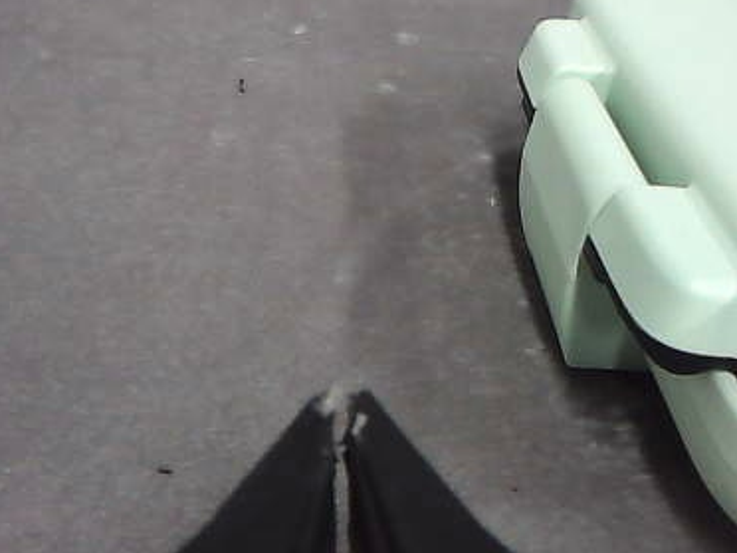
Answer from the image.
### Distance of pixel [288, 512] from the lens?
90 mm.

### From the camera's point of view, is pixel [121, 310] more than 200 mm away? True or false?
True.

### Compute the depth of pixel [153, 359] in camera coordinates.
294 mm.

